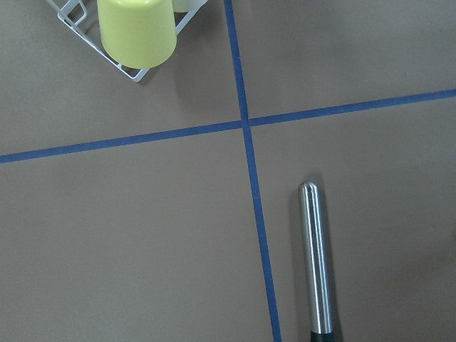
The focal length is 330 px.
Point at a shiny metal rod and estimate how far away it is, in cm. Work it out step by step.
Pixel: (309, 199)
Endpoints: (306, 260), (325, 259)
Size in pixels = √((325 - 306)² + (260 - 259)²) = 19 px
Real size ≈ 2.2 cm
Distance = focal length · real size / size in pixels = 330 · 2.2 / 19 = 38.2 cm
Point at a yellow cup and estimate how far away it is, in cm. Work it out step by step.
Pixel: (137, 28)
Endpoints: (101, 34), (175, 34)
Size in pixels = 175 - 101 = 74 px
Real size ≈ 6.8 cm
Distance = focal length · real size / size in pixels = 330 · 6.8 / 74 = 30.3 cm
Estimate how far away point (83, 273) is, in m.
0.409
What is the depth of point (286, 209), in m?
0.405
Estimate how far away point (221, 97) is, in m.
0.414
